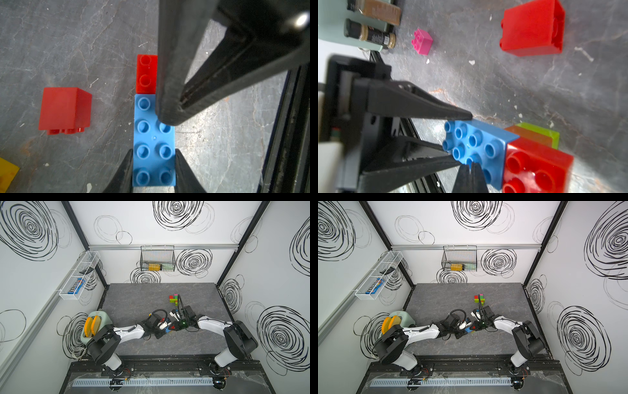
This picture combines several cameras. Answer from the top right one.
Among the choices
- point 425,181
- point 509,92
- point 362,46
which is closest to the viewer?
point 509,92

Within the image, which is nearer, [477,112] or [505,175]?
[505,175]

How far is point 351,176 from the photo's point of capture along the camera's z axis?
9.1 cm

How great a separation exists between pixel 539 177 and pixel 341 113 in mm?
125

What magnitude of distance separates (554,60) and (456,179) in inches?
4.50

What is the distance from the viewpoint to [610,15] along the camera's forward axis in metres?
0.098

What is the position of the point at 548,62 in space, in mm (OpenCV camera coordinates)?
(66, -28, 125)

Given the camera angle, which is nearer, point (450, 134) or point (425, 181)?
point (450, 134)

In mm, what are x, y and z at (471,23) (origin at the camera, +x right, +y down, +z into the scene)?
(-3, -92, 186)

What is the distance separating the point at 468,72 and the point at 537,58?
88mm

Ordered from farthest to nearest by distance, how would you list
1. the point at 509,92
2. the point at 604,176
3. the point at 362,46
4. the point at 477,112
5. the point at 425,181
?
the point at 362,46, the point at 425,181, the point at 477,112, the point at 509,92, the point at 604,176

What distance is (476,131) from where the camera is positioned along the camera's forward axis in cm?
10.8

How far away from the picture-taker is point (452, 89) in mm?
215

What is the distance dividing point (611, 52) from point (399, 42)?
0.405m

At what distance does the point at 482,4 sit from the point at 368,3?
0.939 ft

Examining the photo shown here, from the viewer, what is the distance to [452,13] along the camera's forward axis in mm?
211

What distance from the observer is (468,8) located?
0.189m

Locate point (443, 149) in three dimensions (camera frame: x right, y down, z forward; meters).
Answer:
(-0.026, 0.043, 0.127)

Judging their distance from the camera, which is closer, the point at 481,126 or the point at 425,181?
the point at 481,126

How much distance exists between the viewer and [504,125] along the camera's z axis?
0.157 meters

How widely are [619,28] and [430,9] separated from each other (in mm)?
261

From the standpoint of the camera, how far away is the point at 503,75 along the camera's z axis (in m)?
0.156

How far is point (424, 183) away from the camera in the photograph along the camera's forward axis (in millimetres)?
272
